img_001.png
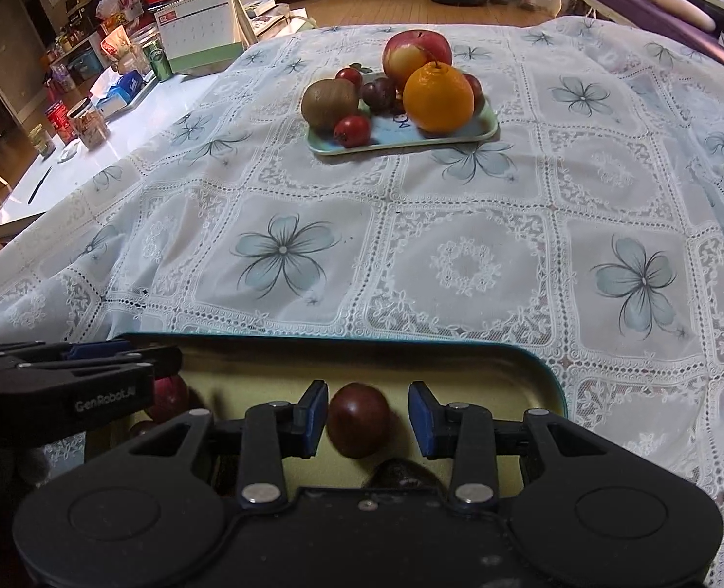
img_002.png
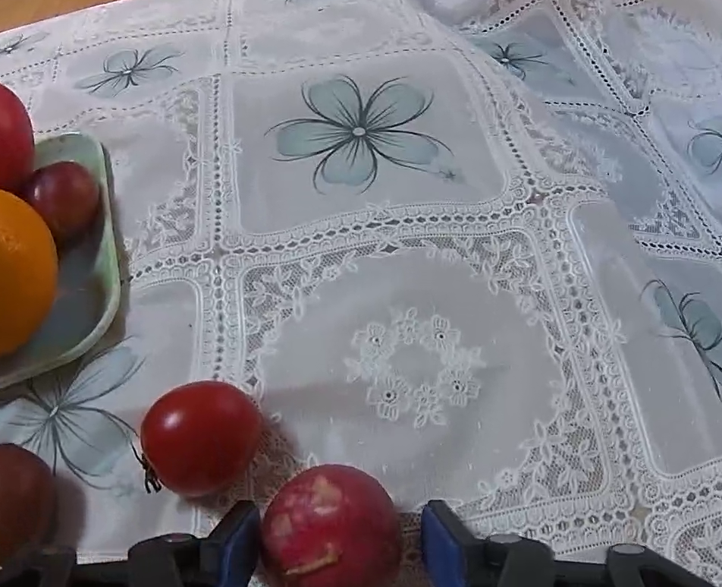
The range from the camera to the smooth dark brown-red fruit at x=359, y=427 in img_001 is 175 mm.
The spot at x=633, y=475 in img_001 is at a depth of 50 mm.
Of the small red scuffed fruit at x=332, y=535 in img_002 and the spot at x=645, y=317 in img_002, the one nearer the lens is the small red scuffed fruit at x=332, y=535 in img_002.
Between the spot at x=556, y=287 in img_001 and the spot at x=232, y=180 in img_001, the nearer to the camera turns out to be the spot at x=556, y=287 in img_001.
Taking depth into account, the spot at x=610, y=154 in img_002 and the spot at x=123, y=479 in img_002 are 291 mm apart.
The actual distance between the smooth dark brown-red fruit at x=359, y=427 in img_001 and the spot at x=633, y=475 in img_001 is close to 141 mm.
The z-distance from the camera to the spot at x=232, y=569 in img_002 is 98 mm.
